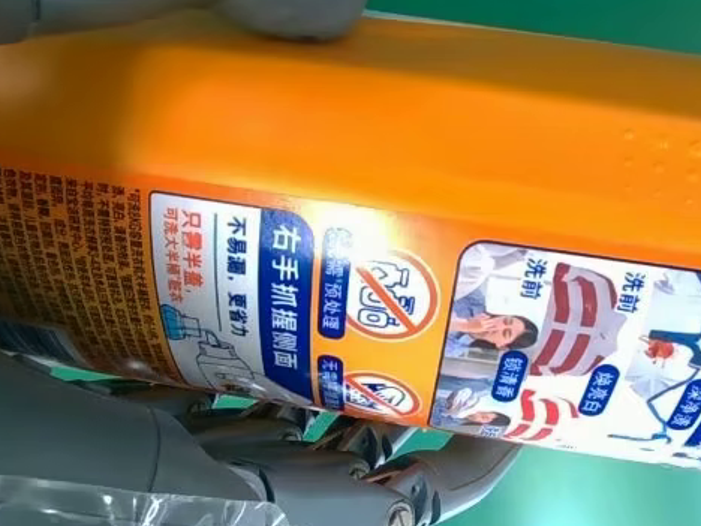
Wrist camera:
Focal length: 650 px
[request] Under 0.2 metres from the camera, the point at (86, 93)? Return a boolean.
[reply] true
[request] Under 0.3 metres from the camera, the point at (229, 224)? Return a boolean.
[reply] true
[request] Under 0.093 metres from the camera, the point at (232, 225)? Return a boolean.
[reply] false
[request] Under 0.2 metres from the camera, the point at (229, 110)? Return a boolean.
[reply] true
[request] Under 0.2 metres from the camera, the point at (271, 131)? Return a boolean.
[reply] true
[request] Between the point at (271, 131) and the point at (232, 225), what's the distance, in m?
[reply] 0.019 metres
